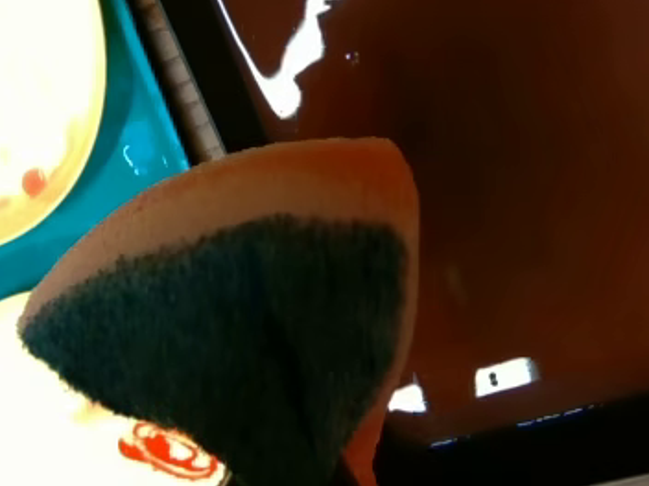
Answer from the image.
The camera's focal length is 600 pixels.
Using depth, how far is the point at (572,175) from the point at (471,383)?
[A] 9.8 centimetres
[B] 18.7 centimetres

A

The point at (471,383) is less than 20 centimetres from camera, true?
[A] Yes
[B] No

B

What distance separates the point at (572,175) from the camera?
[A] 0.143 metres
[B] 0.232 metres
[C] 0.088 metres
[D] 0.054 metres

B

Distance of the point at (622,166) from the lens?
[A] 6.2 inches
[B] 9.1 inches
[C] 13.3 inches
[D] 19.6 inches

B

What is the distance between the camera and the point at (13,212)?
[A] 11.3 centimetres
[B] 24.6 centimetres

B

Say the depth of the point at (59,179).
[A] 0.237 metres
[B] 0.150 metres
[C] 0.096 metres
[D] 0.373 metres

A

